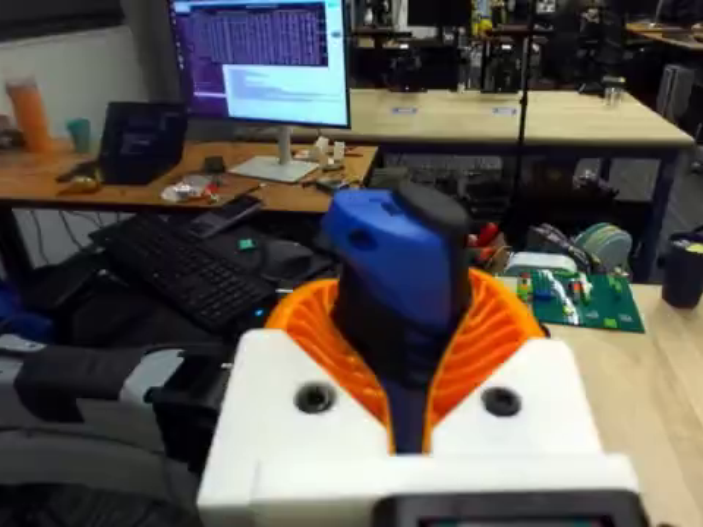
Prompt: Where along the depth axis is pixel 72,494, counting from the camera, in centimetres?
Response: Pixel 72,494 appears at a camera distance of 159.2 cm.

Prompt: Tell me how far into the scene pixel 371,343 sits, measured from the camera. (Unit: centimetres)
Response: Relative to the camera, pixel 371,343 sits at a depth of 12.2 cm.

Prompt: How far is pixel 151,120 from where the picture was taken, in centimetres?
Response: The range from the camera to pixel 151,120 is 174.2 cm.

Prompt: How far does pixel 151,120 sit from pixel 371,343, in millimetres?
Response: Pixel 371,343 and pixel 151,120 sit about 1802 mm from each other.

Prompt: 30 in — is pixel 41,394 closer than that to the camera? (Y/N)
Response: Y

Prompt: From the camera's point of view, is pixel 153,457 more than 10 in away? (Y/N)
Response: Y

